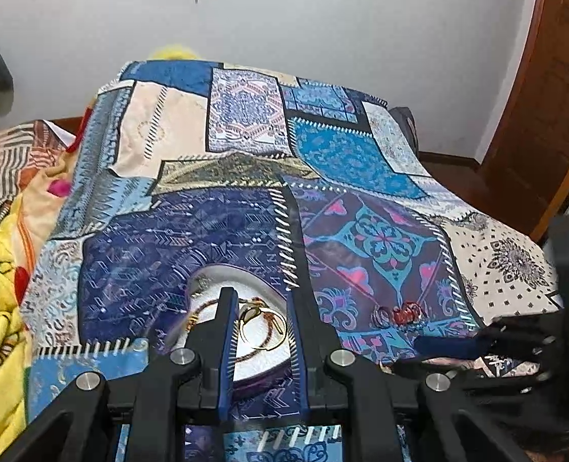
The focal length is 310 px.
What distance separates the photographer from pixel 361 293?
0.29 metres

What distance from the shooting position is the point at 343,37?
4.279ft

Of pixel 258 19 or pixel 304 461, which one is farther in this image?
pixel 258 19

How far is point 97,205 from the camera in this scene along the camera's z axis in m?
0.33

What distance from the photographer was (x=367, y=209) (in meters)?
0.37

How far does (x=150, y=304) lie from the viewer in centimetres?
23.3

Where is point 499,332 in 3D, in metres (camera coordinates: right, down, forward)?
(0.165, 0.078, 0.188)

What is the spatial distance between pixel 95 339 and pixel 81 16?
144.6 centimetres

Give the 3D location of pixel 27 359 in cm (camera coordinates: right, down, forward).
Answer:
(-29.2, 15.4, 24.6)

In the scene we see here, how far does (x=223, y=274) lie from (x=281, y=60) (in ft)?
4.54

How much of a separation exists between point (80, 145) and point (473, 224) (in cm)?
68.8

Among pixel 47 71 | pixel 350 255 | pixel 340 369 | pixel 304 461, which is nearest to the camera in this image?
pixel 340 369

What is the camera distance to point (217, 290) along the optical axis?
0.766ft

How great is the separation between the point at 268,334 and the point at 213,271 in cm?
6.6

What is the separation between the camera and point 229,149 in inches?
21.24

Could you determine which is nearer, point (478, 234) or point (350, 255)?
point (350, 255)

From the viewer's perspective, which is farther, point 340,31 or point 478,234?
point 340,31

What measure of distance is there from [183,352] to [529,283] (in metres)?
0.40

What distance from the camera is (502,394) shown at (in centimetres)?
13.0

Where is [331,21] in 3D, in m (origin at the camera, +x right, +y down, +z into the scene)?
(0.242, -0.994, 1.235)

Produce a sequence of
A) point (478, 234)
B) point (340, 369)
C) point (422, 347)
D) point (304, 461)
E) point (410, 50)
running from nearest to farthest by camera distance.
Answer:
point (340, 369) → point (304, 461) → point (422, 347) → point (478, 234) → point (410, 50)

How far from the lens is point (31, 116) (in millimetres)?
1126

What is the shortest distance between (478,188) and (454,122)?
0.49 m
